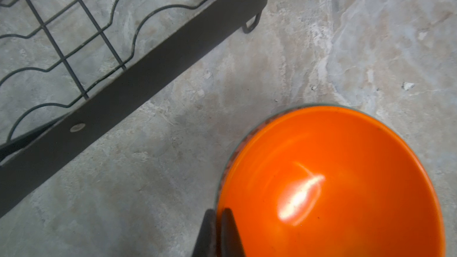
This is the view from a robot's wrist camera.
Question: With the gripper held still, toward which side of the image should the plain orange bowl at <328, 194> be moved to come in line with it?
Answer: Left.

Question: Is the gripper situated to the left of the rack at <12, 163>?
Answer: Nope.

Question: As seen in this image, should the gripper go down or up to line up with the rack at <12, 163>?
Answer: Up.

